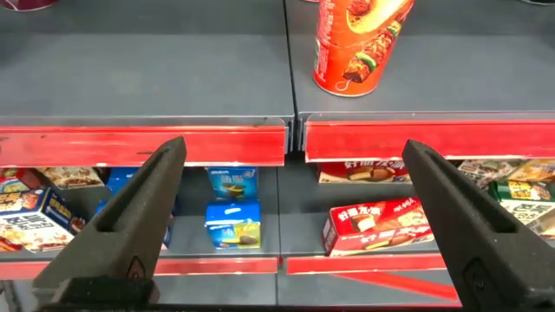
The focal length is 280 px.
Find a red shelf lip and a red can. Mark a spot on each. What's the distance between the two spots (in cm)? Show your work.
Red shelf lip: pixel (23, 269), depth ≈ 56.9 cm
Red can: pixel (359, 22), depth ≈ 22.5 cm
Gap in the image plane ≈ 66.4 cm
Depth gap = 56.9 - 22.5 = 34.4 cm
Straight-line distance = √(gap in the image plane² + depth gap²) = √(66.4² + 34.4²) = 74.8 cm
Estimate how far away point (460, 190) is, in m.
0.093
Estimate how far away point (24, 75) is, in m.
0.300
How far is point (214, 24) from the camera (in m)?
0.381
